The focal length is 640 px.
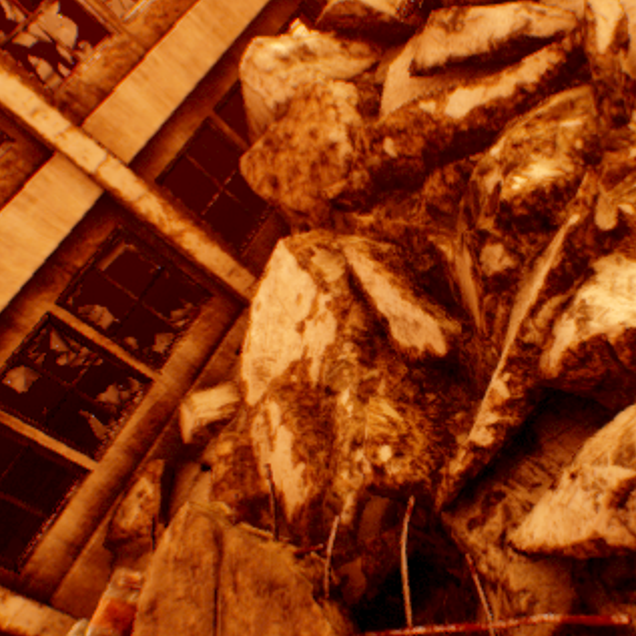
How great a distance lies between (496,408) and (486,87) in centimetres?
381

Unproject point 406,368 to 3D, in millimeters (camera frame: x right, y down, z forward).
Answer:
(792, 443, 5461)

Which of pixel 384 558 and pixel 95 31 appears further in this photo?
pixel 95 31

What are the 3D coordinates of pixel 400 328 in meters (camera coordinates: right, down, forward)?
(0.74, 0.10, 5.46)

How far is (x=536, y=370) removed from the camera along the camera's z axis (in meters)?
3.72

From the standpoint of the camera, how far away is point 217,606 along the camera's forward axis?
429 cm

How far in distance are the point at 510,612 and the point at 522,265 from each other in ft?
7.14

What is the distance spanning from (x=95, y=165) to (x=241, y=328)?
2.82 metres

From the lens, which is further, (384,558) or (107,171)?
(107,171)

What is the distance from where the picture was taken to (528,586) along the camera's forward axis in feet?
10.8

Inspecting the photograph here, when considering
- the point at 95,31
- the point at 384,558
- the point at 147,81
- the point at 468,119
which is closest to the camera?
the point at 384,558

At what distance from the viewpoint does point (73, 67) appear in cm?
1680

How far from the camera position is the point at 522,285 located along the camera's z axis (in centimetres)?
413

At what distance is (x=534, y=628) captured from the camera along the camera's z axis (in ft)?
10.5

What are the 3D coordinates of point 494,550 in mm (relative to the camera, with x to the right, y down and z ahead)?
(1058, 1388, 3609)

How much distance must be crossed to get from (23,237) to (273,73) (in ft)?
11.9

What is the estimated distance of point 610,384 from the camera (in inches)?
130

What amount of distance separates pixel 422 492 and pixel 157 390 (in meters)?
6.13

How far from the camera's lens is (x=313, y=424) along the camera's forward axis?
19.7 ft

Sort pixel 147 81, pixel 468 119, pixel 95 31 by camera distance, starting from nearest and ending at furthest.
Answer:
pixel 468 119 → pixel 147 81 → pixel 95 31

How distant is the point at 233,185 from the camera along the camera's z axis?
16.9m

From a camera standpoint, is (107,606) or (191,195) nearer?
(107,606)

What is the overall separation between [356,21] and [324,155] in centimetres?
280
